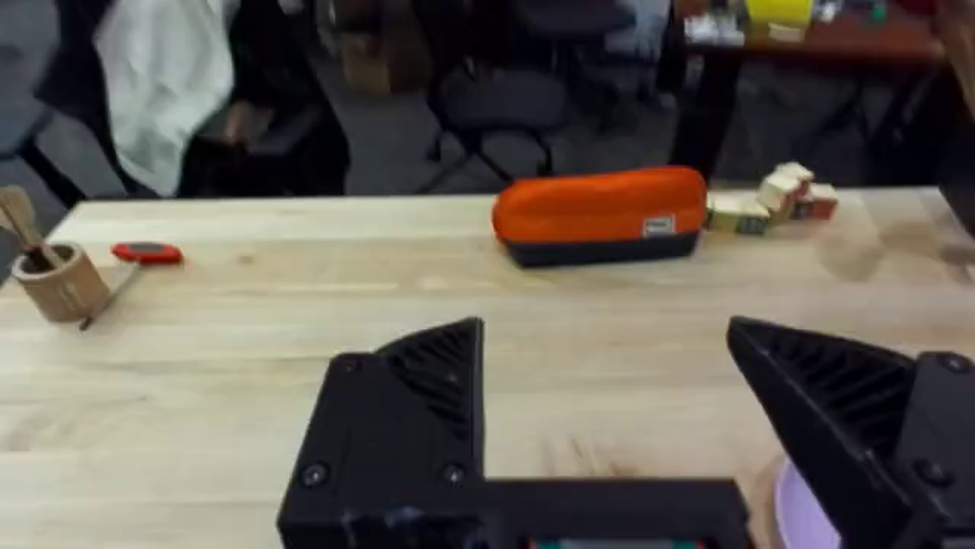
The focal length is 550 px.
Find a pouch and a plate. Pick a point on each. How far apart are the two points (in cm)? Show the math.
Pouch: at (600, 214), depth: about 58.3 cm
Plate: at (792, 511), depth: about 38.4 cm
Offset in the image plane: about 24.6 cm
Depth offset = 58.3 - 38.4 = 19.9 cm
Straight-line distance = sqrt(offset in the image plane^2 + depth offset^2) = sqrt(24.6^2 + 19.9^2) = 31.6 cm
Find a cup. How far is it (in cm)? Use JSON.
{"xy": [63, 282], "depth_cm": 49.2}
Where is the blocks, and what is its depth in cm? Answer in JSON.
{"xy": [777, 199], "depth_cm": 60.2}
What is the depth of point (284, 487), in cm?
40.5
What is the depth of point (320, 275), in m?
0.558
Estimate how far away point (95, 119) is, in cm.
108.4
